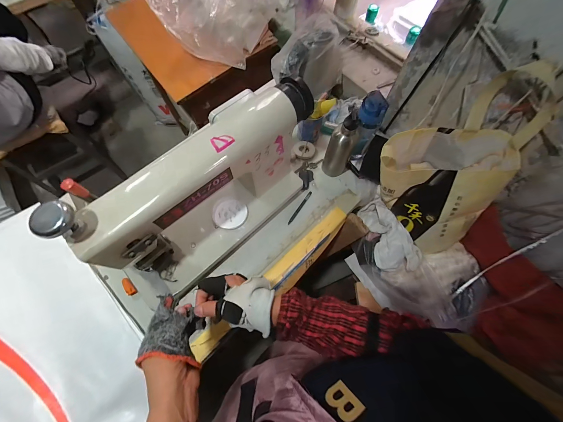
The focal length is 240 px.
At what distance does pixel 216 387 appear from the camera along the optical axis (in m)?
0.966

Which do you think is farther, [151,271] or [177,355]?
[151,271]

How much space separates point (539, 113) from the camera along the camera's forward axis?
1.534ft

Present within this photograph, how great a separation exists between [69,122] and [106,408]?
1714 mm

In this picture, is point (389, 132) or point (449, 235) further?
point (389, 132)

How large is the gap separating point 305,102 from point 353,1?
0.661 m

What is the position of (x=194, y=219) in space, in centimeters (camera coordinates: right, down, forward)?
(-22.7, 2.3, 62.4)

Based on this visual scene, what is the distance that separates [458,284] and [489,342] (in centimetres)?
16.0

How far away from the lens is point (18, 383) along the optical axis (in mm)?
497

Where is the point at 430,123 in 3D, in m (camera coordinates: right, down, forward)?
(0.427, -0.250, 0.683)

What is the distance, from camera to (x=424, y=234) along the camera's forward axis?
63.4cm

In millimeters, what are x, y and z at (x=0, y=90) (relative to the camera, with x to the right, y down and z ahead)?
(-1000, -427, 848)

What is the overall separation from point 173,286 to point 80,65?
2.002 m

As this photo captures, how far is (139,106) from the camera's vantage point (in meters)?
1.707

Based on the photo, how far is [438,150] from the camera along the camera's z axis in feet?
2.076

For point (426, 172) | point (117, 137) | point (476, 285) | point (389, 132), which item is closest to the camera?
point (426, 172)

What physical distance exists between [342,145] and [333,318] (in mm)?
430

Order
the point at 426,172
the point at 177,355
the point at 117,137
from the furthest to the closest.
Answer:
the point at 117,137, the point at 426,172, the point at 177,355

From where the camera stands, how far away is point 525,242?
0.653 m

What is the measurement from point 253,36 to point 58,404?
115.5 centimetres

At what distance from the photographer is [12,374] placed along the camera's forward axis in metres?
0.500

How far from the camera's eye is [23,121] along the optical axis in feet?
3.102
